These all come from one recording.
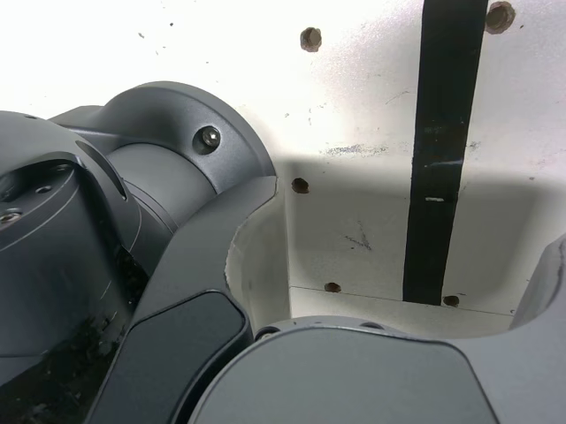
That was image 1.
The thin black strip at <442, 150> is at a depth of 14 centimetres.
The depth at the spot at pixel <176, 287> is 8 centimetres.
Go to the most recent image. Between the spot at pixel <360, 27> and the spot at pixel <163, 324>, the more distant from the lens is the spot at pixel <360, 27>.
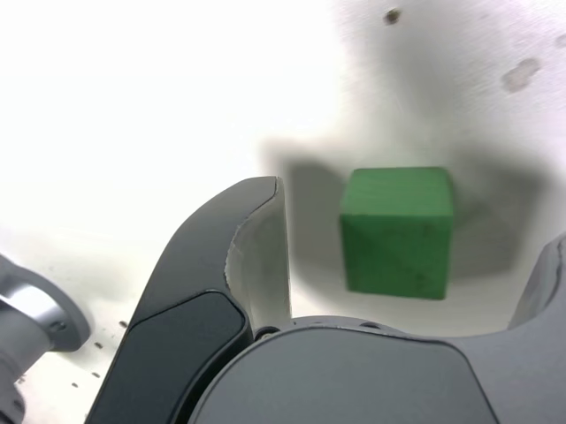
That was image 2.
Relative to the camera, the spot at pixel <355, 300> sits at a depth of 21 centimetres.
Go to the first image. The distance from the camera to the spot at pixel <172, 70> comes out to 16 centimetres.
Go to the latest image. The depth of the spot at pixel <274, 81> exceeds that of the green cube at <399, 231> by 2 centimetres.
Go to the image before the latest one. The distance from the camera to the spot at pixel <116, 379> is 6 centimetres.
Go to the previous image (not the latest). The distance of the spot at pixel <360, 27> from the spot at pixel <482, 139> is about 6 centimetres.
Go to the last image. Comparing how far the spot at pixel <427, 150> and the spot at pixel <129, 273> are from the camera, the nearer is the spot at pixel <427, 150>.
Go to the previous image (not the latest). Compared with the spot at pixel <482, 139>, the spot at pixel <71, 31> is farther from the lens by 3 centimetres.
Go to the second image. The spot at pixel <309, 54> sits 14 centimetres from the camera.
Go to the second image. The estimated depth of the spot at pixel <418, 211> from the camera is 13 centimetres.
